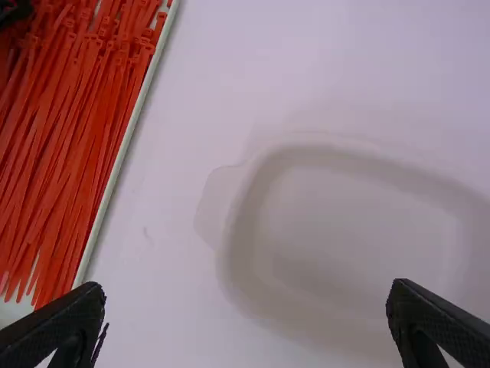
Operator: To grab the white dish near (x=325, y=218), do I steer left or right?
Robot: right
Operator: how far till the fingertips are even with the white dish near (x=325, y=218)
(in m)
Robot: 0.138
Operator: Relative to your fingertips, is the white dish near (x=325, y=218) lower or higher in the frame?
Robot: higher
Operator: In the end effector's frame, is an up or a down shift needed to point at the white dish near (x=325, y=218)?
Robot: down
